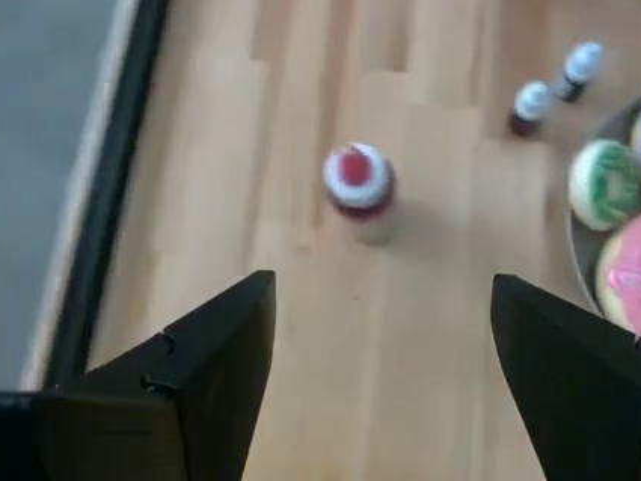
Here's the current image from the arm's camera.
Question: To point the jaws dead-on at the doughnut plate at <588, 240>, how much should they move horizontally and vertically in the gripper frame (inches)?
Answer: It's 4.8 inches right and 2.0 inches down.

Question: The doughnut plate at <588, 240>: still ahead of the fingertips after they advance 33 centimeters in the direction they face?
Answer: No

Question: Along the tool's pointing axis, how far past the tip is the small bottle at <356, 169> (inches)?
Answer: The small bottle at <356, 169> is 4.3 inches ahead.

